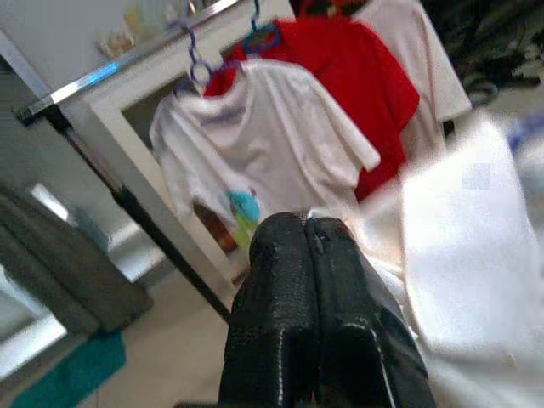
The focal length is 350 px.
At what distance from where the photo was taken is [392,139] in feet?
2.139

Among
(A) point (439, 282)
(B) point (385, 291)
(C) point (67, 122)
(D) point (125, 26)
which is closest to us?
(B) point (385, 291)

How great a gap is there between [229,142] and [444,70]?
437 millimetres

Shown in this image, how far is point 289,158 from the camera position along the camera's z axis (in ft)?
2.123

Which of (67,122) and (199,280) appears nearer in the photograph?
(67,122)

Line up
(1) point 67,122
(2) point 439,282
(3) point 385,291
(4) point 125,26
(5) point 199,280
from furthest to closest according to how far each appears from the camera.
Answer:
(4) point 125,26, (5) point 199,280, (1) point 67,122, (2) point 439,282, (3) point 385,291

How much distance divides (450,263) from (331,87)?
0.578m

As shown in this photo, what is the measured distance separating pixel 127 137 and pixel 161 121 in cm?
41.7

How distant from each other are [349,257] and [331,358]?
0.069 ft

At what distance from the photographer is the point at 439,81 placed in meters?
0.668

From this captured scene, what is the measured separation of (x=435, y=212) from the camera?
0.106m

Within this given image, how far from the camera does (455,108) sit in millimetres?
686

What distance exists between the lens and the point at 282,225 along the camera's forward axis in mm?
80

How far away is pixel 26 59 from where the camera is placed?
112.7 cm

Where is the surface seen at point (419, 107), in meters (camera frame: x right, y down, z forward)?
(0.300, -0.202, 0.710)

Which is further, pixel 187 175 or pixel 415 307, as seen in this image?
pixel 187 175

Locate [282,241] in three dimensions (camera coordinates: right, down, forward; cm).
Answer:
(0.2, 0.8, 7.4)

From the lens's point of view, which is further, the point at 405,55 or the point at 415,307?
the point at 405,55

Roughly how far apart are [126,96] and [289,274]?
104.9 centimetres

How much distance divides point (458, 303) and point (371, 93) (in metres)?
0.587

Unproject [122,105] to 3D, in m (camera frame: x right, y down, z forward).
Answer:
(-0.430, -0.281, 0.975)

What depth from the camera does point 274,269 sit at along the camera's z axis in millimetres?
66

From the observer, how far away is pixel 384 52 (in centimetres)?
58.6
